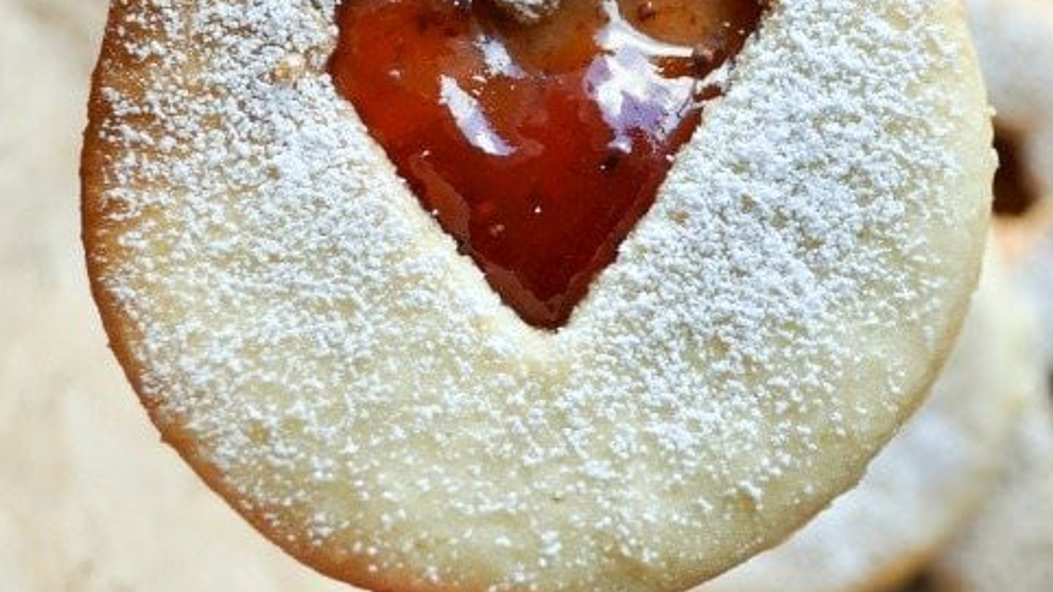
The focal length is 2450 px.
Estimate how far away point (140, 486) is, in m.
0.230
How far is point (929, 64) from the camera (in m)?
0.177
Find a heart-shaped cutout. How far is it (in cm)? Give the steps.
Location: (545, 92)
Edges: (392, 154), (759, 5)
Apparent size = √((759 - 392)² + (154 - 5)²) = 396 px
Real size ≈ 2.9 cm
Distance = focal length × real size / apparent size = 2450 × 2.9 / 396 = 17.9 cm
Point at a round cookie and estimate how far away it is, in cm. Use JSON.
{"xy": [385, 296], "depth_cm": 17.8}
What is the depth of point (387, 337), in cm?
17.8
